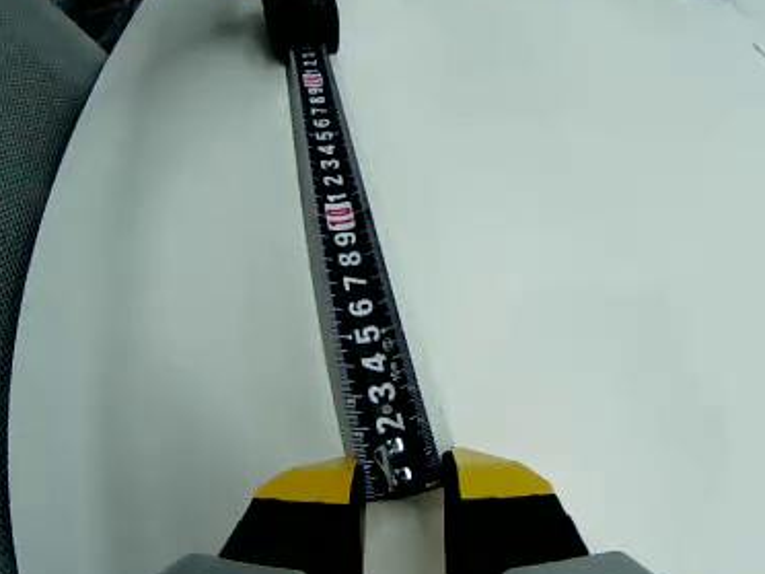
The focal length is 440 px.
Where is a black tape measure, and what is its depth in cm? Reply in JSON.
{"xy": [389, 437], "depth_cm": 12.2}
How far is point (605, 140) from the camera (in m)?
0.20
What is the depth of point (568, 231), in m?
0.17
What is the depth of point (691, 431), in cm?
11.9
